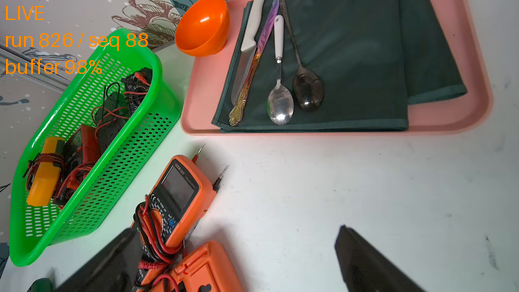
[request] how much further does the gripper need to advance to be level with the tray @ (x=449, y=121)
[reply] 0.119 m
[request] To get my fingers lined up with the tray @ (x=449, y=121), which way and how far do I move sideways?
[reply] 0.208 m to the right
